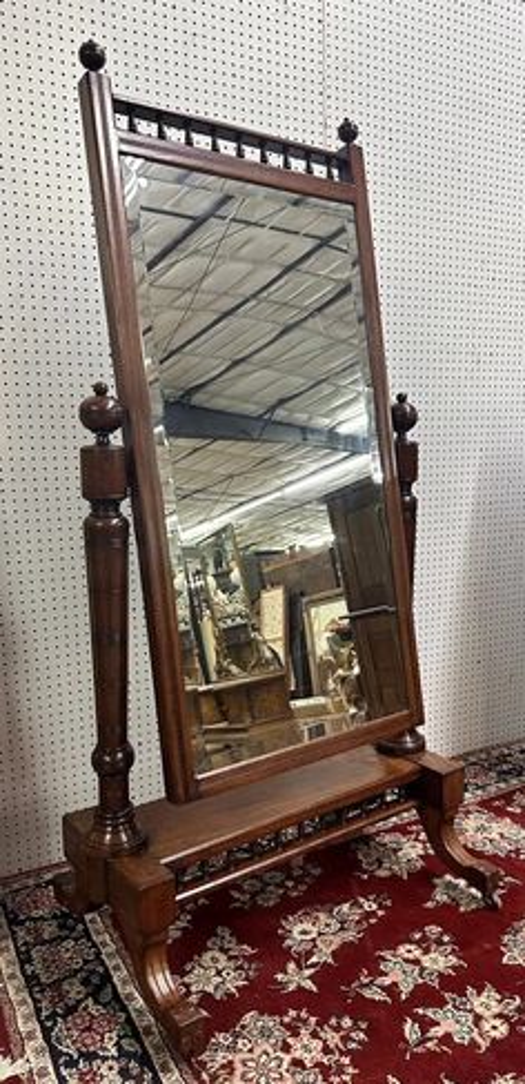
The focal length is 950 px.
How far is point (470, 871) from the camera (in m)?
1.901
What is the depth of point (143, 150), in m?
1.649
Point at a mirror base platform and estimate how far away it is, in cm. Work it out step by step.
Pixel: (252, 849)
Edges: (78, 911), (461, 773)
Apparent size = √((461 - 78)² + (911 - 773)²) = 407 px
Real size ≈ 75.0 cm
Distance from the camera = focal length · real size / apparent size = 950 · 75.0 / 407 = 175.1 cm
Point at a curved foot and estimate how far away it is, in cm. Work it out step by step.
Pixel: (150, 944)
Edges: (130, 855), (185, 1056)
Apparent size = √((185 - 130)² + (1056 - 855)²) = 208 px
Real size ≈ 34.1 cm
Distance from the camera = focal length · real size / apparent size = 950 · 34.1 / 208 = 155.7 cm
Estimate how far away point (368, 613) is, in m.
1.934
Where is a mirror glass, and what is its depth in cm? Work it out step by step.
Pixel: (265, 461)
Edges: (225, 181), (301, 742)
Apparent size = √((301 - 225)² + (742 - 181)²) = 566 px
Real size ≈ 107.4 cm
Distance from the camera = focal length · real size / apparent size = 950 · 107.4 / 566 = 180.3 cm
